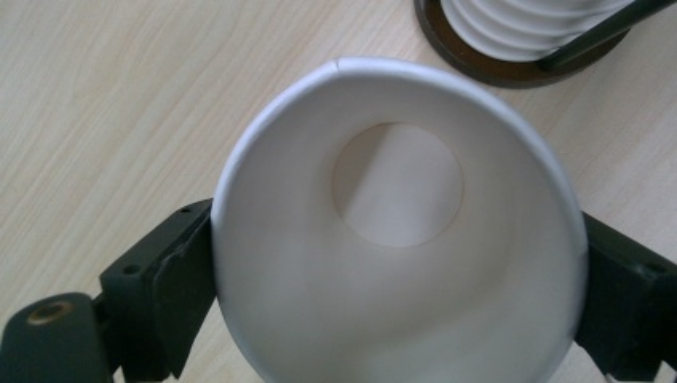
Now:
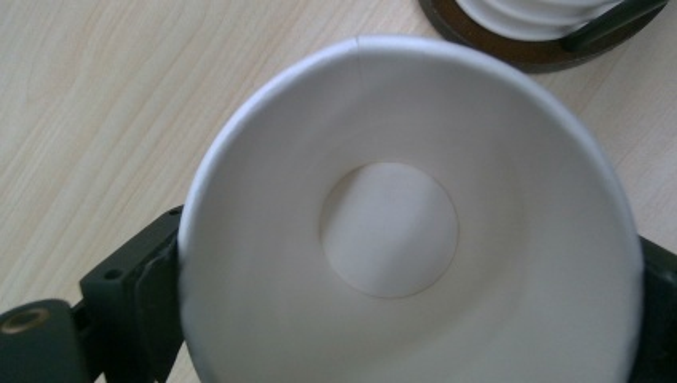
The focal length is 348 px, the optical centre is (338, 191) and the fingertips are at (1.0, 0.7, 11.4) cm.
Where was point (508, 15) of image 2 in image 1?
[492, 39]
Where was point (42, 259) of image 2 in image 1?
[79, 237]
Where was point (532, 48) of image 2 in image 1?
[514, 67]
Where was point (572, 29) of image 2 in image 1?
[546, 53]
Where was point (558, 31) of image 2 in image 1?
[534, 54]
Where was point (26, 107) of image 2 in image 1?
[72, 103]
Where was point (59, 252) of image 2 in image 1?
[95, 232]
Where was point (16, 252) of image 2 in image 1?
[57, 231]
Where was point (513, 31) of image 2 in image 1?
[497, 52]
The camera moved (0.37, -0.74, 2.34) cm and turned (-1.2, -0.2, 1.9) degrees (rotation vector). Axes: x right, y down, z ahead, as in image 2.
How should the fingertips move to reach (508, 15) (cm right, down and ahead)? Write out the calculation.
Same point in image 1: (492, 39)
Lens distortion: small
With the camera's turn undone = (492, 39) rotated by (1.2, 0.2, -1.9) degrees = (490, 25)
Parallax in x = 490 - 508 = -18 px
Pixels from centre = 490 - 338 = 152 px
Depth = (focal length * move right - pixels from centre * move ahead) / parallax = (348 * 0.37 - 152 * 2.34) / (-18) = (128.76 - 355.68) / (-18) = -226.92 / (-18) = 12.6 cm
Right of the camera = (x - centre x) * depth / focal length = (508 - 338) * 12.6 / 348 = 6.2 cm
Down from the camera = (y - centre y) * depth / focal length = (15 - 191) * 12.6 / 348 = -6.4 cm
From the fingertips = (right, down, depth) - fingertips = (6.2, -6.4, 12.6) - (1.0, 0.7, 11.4) = (5.2, -7.1, 1.2) cm
Is that point where the fingertips would close? no
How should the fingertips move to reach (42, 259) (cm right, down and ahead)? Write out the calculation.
Same point in image 1: (79, 237)
Lens distortion: small
With the camera's turn undone = (79, 237) rotated by (1.2, 0.2, -1.9) degrees = (83, 238)
Parallax in x = 83 - 42 = 41 px
Pixels from centre = 83 - 338 = -255 px
Depth = (focal length * move right - pixels from centre * move ahead) / parallax = (348 * 0.37 - (-255) * 2.34) / 41 = (128.76 - (-596.7)) / 41 = 725.46 / 41 = 17.7 cm
Right of the camera ≈ -15.3 cm
Down from the camera ≈ 3.5 cm
From the fingertips = (right, down, depth) - fingertips = (-15.3, 3.5, 17.7) - (1.0, 0.7, 11.4) = (-16.3, 2.8, 6.3) cm
Is that point where the fingertips would close? no
